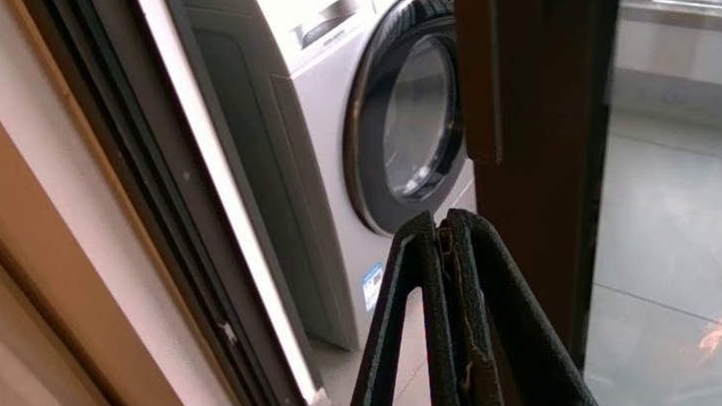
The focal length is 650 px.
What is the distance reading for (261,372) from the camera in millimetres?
1123

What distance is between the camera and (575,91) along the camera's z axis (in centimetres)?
37.9

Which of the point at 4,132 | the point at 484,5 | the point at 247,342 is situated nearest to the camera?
the point at 484,5

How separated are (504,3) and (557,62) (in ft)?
0.173

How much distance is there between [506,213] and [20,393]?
0.950 meters

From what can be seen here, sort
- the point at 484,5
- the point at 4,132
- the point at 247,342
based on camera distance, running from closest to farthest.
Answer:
the point at 484,5 < the point at 4,132 < the point at 247,342

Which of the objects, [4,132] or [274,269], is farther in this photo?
[274,269]

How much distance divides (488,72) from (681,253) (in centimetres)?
134.1

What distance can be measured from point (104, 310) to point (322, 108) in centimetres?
45.7

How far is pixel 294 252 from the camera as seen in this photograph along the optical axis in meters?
1.315

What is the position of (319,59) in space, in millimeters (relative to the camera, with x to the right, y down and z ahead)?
(-67, -226, 1045)

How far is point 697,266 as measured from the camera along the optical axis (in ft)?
4.744

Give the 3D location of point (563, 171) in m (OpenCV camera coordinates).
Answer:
(0.133, -0.021, 0.421)

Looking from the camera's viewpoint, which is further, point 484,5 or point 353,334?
point 353,334

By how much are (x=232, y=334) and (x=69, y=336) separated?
33.2cm

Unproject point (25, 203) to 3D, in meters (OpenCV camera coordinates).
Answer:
(-0.425, 0.001, 0.833)

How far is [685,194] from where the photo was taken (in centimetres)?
162.1

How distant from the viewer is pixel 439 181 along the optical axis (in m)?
1.415

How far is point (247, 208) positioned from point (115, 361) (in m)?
0.358

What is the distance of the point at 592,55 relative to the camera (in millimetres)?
364

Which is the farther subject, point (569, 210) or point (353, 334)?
point (353, 334)

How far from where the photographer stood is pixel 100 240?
0.835m

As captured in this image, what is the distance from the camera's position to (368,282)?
1324mm
